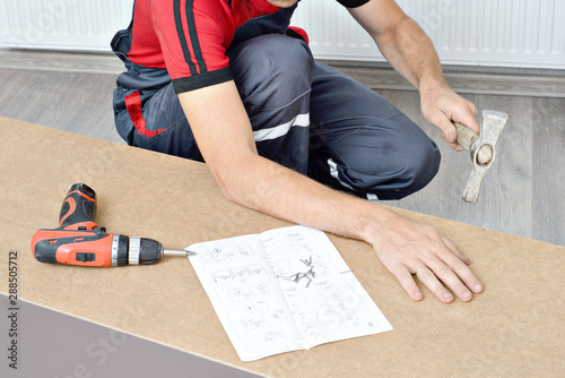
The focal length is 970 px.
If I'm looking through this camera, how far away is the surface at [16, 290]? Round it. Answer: About 1.6 meters
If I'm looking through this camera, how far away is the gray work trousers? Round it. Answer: About 2.0 meters
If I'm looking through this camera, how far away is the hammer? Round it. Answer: About 1.7 meters
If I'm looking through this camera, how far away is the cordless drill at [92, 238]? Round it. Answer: About 1.6 meters
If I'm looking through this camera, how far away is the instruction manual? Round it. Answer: About 1.6 meters
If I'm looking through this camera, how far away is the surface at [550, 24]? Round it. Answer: About 3.0 meters
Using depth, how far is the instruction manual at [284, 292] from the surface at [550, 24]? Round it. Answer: About 1.8 meters
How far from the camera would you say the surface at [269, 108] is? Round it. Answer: About 2.0 meters
